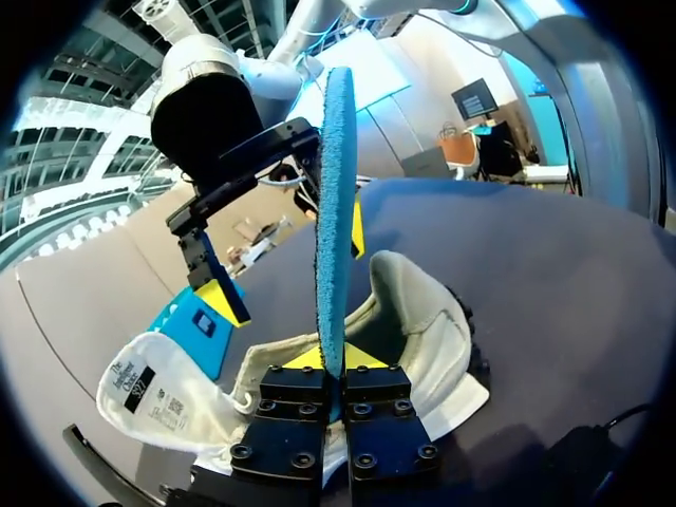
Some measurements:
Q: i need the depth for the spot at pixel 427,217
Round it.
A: 39 centimeters
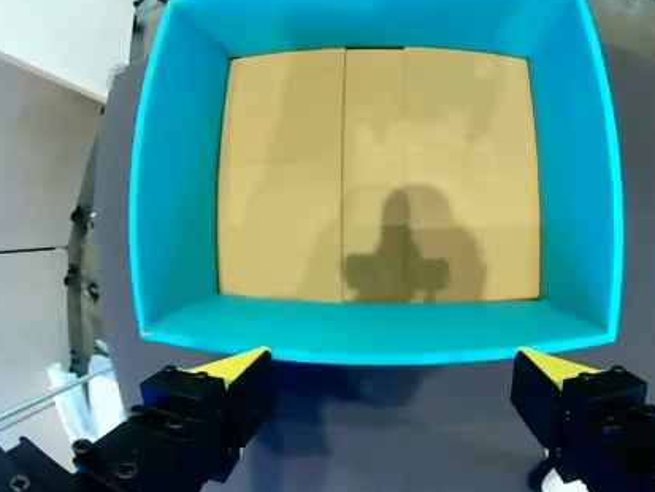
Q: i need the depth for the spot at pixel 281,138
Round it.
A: 35 centimeters
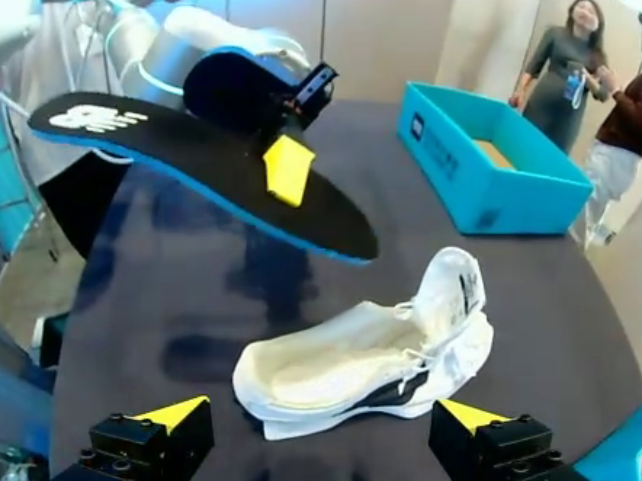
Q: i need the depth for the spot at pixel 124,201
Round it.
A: 52 centimeters
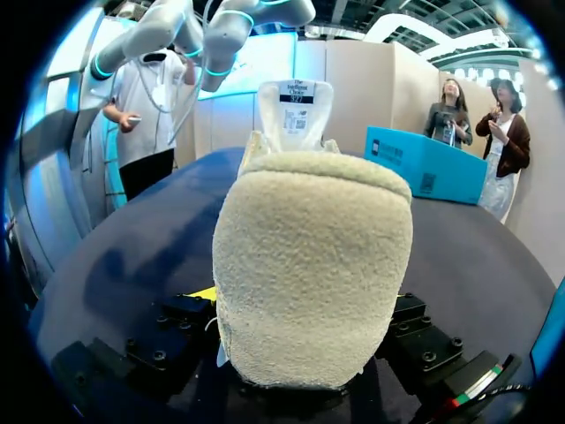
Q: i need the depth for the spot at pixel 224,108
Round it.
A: 156 centimeters
